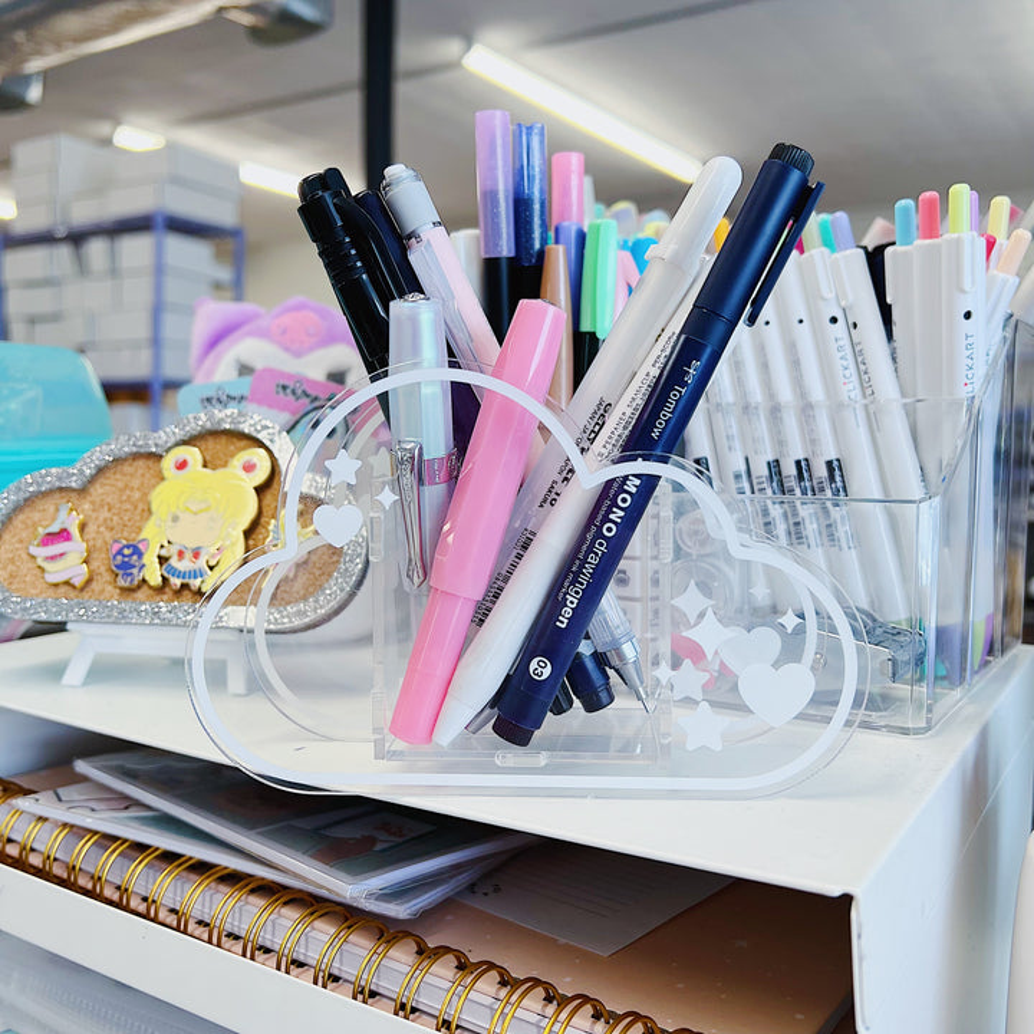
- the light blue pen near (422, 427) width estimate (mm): 13
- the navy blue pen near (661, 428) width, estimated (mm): 10
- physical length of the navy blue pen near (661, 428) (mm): 141
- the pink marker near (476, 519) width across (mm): 13
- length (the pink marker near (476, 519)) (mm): 100
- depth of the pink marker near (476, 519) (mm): 353
